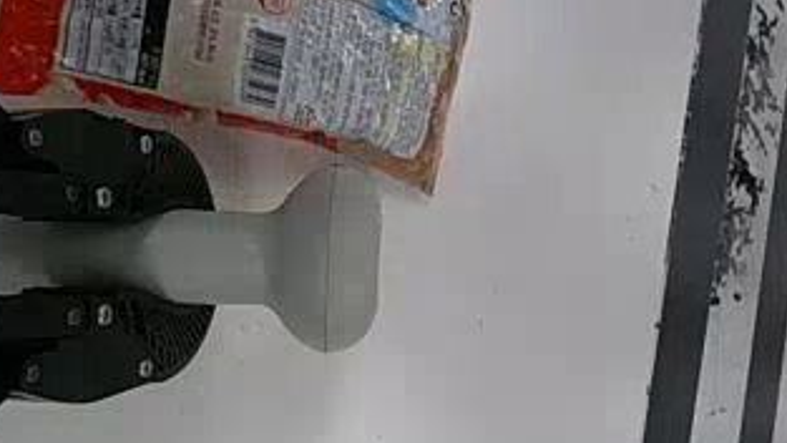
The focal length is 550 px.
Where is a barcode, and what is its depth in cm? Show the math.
Position in the image: (262, 71)
Opposite edges: (256, 104), (270, 33)
Span in the image = √((270 - 256)² + (104 - 33)²) = 72 px
True span ≈ 3.1 cm
Distance from the camera = focal length · true span / span in the image = 550 · 3.1 / 72 = 23.7 cm
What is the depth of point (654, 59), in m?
0.472
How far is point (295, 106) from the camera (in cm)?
24.4
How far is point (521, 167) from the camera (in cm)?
38.5
